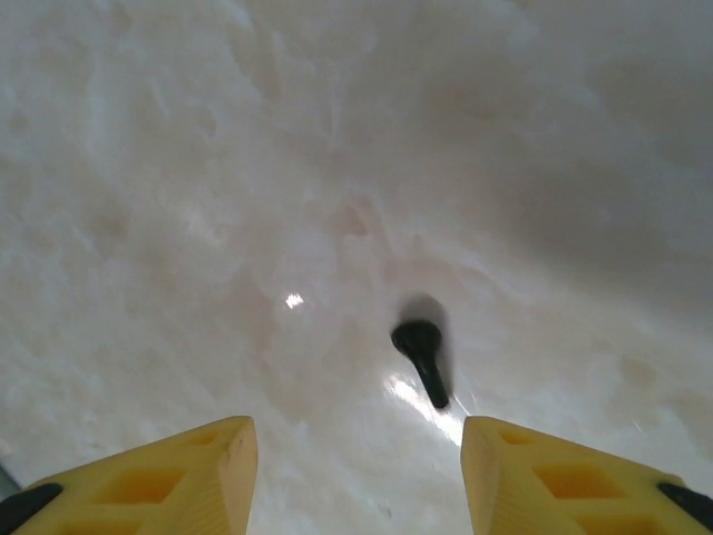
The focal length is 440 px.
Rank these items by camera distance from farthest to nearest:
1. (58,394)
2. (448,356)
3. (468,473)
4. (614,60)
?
1. (58,394)
2. (448,356)
3. (614,60)
4. (468,473)

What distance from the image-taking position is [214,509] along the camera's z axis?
6.9cm

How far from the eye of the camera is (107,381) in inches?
8.43

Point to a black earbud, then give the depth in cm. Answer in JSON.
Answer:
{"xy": [422, 359], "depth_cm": 13.9}

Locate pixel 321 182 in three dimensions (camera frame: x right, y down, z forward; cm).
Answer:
(-1.2, -3.1, 14.9)

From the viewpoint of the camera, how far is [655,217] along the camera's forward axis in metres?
0.115

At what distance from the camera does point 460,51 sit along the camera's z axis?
125mm

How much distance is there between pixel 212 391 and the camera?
18.9 centimetres

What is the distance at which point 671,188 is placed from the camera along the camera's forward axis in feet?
0.370

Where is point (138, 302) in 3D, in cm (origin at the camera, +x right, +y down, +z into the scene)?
(-9.7, 1.4, 19.5)

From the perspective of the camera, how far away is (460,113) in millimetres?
128

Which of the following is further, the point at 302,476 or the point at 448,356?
the point at 302,476

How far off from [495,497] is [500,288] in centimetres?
7.2

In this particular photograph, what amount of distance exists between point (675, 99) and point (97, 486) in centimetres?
14.7

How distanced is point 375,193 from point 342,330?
50mm

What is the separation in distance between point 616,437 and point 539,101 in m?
0.101

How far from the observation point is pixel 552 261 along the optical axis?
127 millimetres

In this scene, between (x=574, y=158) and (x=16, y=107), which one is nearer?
(x=574, y=158)
